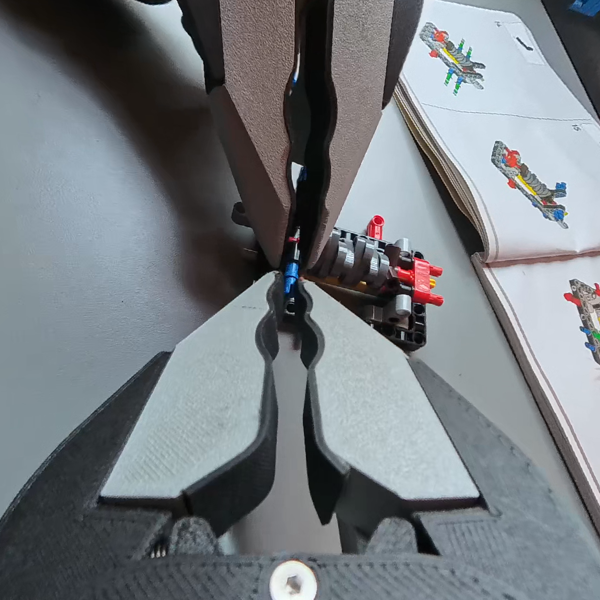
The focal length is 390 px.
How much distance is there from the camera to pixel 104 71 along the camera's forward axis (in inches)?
8.34

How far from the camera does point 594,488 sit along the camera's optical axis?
18.9cm

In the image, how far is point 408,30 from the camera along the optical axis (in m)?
0.148

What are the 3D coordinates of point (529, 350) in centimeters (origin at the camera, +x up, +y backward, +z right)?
(-2.8, -21.5, 12.6)

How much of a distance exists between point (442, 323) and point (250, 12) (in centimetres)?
16.2

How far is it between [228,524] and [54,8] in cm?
27.8

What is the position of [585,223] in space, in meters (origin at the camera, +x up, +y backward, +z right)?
(0.051, -0.275, 0.196)

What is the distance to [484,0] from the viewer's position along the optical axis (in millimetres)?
396

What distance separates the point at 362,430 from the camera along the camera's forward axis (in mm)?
75

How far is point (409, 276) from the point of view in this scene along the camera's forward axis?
0.184 meters

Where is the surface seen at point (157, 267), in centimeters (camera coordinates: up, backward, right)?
(1.4, -17.4, -6.3)

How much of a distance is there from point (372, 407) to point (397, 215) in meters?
0.175

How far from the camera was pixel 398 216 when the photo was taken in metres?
0.236

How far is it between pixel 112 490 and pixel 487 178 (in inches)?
10.66

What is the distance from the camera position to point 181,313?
16.8 cm

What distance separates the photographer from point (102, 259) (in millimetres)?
168

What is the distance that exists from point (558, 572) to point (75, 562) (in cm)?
6.9
